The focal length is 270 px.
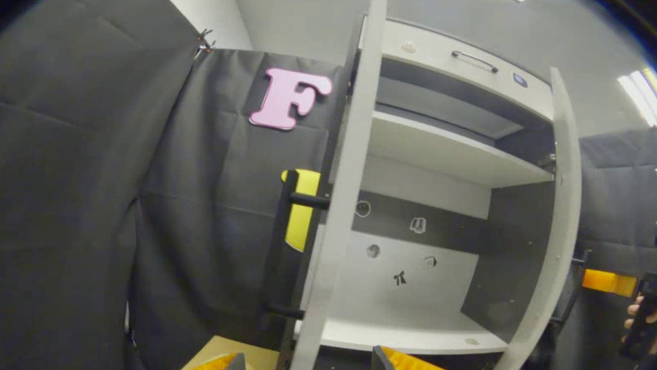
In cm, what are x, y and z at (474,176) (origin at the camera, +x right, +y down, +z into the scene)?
(42.1, -4.3, 67.2)

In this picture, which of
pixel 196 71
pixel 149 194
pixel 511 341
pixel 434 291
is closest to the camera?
pixel 511 341

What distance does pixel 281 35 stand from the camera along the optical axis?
7.043ft

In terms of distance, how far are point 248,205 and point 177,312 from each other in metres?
0.545

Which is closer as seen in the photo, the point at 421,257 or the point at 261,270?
the point at 421,257

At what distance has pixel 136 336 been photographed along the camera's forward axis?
682 mm

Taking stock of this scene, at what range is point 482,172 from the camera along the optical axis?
24.01 inches

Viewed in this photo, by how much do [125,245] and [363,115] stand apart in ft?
3.033

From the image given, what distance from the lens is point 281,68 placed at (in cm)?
109.1

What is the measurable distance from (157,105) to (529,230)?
1.292 m

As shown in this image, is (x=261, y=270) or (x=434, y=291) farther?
(x=261, y=270)

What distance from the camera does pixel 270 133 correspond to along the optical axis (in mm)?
1001

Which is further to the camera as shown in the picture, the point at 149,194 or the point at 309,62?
the point at 309,62

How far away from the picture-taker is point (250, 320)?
2.679ft

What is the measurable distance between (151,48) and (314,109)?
0.750 metres

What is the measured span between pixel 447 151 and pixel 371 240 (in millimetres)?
341

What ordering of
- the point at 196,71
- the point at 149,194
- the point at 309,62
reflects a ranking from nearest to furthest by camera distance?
the point at 149,194
the point at 196,71
the point at 309,62

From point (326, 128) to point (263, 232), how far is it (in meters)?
0.529

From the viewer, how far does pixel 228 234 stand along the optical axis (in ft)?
2.849

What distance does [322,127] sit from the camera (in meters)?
1.039

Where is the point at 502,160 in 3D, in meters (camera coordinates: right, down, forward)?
(0.386, -0.076, 0.488)

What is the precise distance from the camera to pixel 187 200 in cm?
84.6

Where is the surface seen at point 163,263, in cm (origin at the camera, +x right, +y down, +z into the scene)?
(-60.0, 30.4, 77.2)
